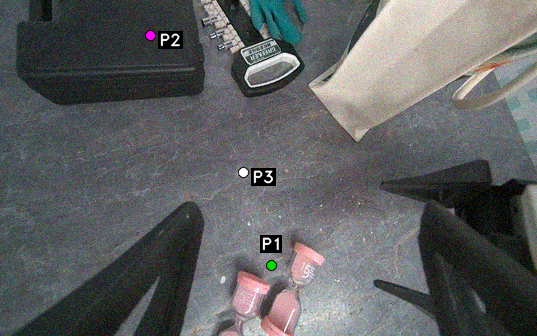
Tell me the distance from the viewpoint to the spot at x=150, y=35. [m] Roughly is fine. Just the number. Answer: 0.27
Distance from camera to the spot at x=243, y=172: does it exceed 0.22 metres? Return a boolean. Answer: true
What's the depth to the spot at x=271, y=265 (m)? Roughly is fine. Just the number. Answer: 0.32
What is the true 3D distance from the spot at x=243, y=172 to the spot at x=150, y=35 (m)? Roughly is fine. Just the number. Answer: 0.22
